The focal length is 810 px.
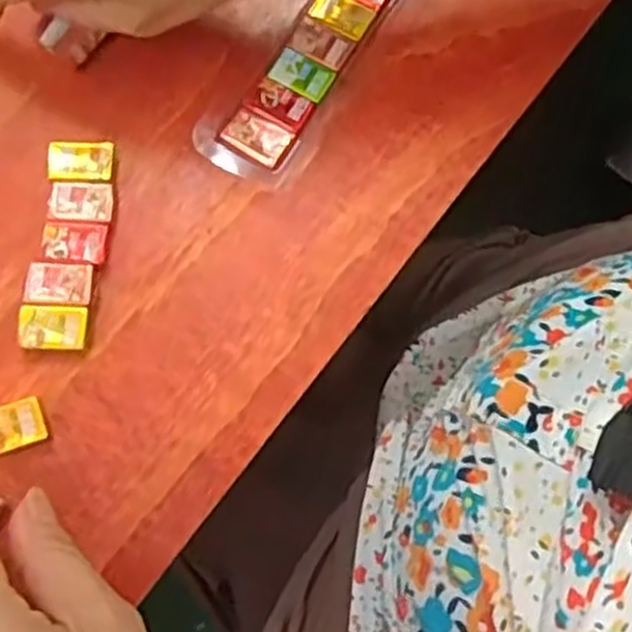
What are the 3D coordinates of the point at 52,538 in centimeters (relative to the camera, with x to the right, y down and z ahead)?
(-8.3, 7.0, 25.5)

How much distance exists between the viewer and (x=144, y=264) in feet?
1.042

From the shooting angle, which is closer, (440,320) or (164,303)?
(164,303)

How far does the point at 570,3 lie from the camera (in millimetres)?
353

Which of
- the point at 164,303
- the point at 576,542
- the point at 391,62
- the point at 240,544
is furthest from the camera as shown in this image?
the point at 240,544

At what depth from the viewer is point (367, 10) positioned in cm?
34.1

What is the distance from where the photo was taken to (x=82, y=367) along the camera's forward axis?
0.306 metres

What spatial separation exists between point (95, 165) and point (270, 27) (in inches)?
3.82

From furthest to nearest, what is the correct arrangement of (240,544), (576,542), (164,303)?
(240,544)
(164,303)
(576,542)

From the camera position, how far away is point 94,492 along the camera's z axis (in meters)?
0.296

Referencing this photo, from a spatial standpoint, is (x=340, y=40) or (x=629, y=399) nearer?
(x=629, y=399)

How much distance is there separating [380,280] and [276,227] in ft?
0.155

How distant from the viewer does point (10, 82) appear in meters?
0.331

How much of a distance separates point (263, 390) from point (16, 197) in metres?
0.128

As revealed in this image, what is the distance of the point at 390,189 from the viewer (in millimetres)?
331

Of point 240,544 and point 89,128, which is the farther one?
point 240,544

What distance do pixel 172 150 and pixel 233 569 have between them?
197 millimetres

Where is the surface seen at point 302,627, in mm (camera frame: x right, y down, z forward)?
(-7, 143, 378)

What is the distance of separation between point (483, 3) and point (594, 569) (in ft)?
0.770

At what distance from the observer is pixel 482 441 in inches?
13.27

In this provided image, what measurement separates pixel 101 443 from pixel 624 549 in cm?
18.0

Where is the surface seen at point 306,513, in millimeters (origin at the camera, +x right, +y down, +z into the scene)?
(-5, 92, 383)

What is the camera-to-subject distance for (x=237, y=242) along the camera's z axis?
323 mm
